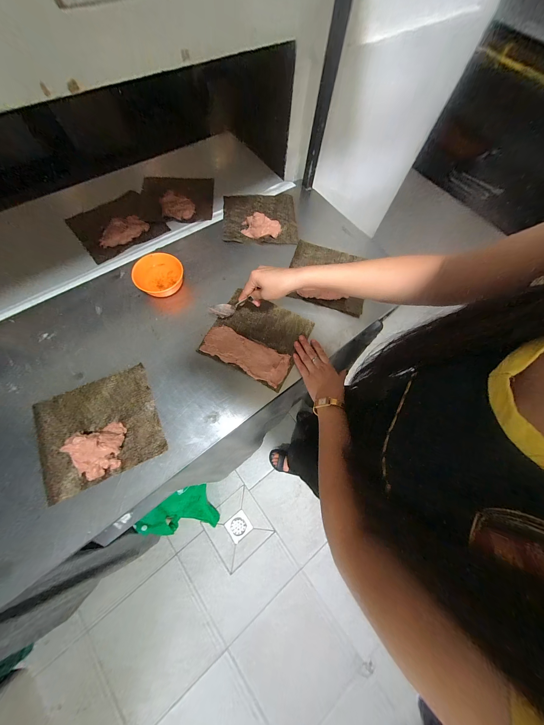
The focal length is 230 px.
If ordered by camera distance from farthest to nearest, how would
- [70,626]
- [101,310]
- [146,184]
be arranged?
[70,626]
[146,184]
[101,310]

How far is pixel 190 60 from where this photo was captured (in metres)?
0.408

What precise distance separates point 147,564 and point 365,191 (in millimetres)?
1979

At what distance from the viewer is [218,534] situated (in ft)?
3.473

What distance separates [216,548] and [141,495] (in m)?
0.896

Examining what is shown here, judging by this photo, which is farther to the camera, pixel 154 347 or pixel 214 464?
pixel 214 464

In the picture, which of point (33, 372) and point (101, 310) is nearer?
point (33, 372)

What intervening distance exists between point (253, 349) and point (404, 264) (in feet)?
0.994

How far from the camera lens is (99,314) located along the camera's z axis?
516 millimetres

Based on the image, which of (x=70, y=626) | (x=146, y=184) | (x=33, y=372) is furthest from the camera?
(x=70, y=626)

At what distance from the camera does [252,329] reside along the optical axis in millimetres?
518

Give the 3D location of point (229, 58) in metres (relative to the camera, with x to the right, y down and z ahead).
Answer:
(-0.080, -0.573, 0.434)

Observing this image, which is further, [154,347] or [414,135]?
[414,135]

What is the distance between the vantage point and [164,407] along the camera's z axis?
0.447 metres

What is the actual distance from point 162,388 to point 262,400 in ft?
0.662

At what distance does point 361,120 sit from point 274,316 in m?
0.865

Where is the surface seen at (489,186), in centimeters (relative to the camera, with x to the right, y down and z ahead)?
(173.7, -140.4, 183.9)

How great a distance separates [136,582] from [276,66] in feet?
5.460

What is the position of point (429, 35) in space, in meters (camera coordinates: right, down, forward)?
(0.440, -0.914, 0.643)

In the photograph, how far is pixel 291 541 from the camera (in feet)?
3.527

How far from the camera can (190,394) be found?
461mm

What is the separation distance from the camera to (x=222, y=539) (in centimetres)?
105.3

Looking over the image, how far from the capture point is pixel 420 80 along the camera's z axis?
767mm
